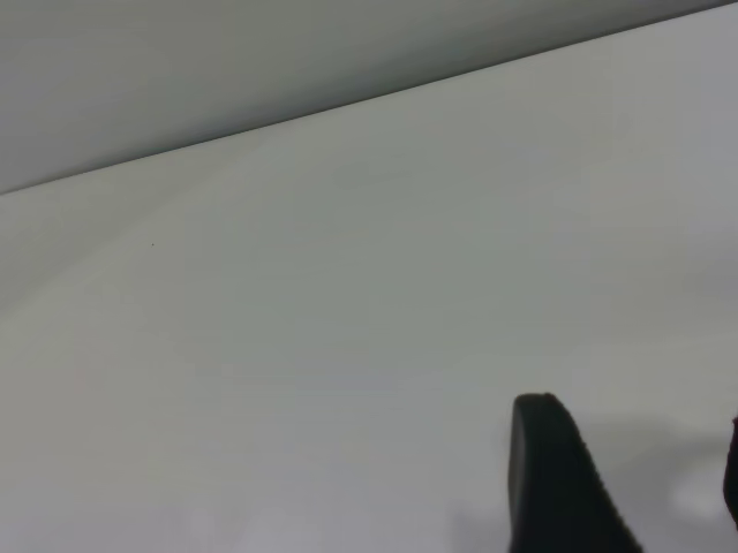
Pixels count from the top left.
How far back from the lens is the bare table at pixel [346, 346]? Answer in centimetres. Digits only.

37.7

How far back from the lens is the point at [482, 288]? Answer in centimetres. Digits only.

36.0

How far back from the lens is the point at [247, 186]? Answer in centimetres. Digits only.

47.4

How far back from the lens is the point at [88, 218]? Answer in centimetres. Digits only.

52.1

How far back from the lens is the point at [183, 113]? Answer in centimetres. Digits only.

53.1

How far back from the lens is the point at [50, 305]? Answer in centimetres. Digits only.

49.5

